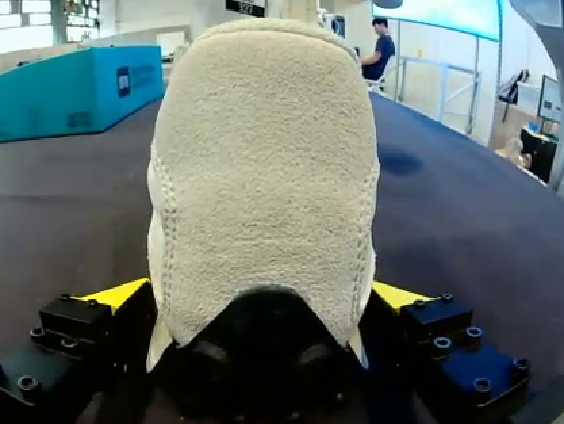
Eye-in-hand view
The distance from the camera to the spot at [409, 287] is 5.9 inches.
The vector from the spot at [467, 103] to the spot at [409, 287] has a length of 141.0 inches.
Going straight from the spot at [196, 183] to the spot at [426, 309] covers 2.9 inches.
